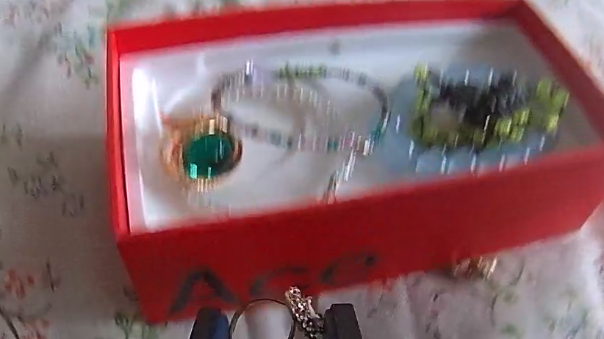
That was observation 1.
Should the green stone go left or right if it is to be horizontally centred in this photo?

right

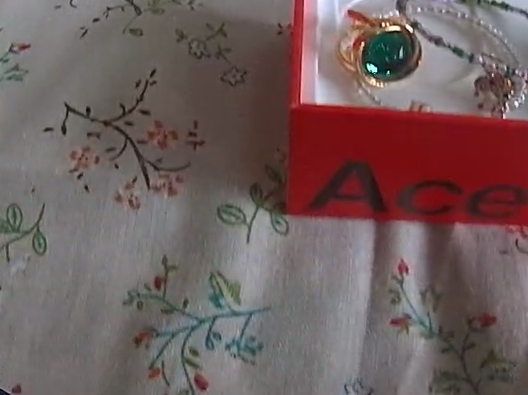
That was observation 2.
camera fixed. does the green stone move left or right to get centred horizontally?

left

